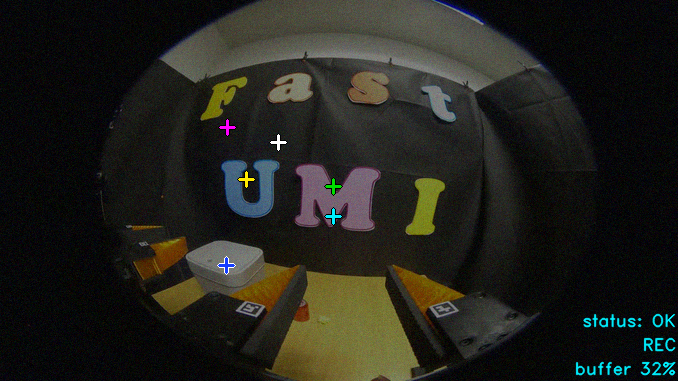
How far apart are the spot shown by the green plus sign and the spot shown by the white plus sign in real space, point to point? 14.0 inches or so.
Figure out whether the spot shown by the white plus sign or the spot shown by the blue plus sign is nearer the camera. The spot shown by the blue plus sign, it seems.
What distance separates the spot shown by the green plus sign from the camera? I'd estimate 29.9 inches.
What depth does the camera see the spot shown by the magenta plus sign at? The camera is 26.7 inches from the spot shown by the magenta plus sign.
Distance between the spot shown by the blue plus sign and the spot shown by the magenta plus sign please 30.0 inches
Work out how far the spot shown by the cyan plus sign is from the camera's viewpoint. Maybe 30.9 inches.
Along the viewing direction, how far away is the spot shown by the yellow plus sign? I'd say 28.8 inches.
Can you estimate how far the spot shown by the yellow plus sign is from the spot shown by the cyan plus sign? Looks like 18.5 inches.
